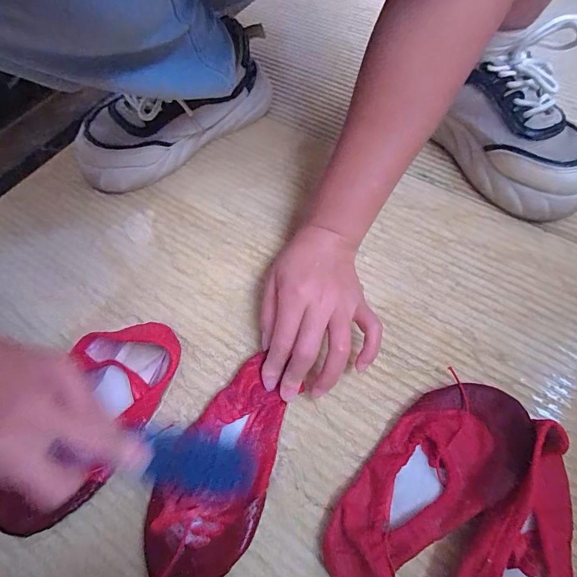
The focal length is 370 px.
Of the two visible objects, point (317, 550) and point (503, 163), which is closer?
point (317, 550)

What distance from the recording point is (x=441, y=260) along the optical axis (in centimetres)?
35.6

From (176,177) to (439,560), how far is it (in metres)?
0.430

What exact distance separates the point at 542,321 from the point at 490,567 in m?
0.205

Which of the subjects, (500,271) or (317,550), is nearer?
(317,550)

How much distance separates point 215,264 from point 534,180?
1.019 feet

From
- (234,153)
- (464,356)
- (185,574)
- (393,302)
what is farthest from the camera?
(234,153)

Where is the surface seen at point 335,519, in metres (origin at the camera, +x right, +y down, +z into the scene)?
(0.032, 0.158, 0.239)

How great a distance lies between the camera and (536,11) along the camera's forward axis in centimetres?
32.3

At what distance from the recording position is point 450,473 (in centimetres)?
24.6

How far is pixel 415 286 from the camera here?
0.345 m

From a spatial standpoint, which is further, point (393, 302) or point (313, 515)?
point (393, 302)

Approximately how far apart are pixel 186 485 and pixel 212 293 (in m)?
0.167

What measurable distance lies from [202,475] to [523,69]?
1.422ft

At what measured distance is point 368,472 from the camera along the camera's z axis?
257 mm

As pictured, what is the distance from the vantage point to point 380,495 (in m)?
0.245

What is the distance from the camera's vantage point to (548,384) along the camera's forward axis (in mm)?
292

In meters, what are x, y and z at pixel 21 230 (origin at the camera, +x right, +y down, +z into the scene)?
(-0.291, -0.062, 0.404)

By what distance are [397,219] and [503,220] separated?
0.348ft

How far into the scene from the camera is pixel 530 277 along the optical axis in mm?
343

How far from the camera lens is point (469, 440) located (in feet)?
0.838

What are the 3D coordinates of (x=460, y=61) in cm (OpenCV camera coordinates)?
(11.4, -14.9, 25.4)

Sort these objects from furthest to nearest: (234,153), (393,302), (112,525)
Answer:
(234,153) → (393,302) → (112,525)
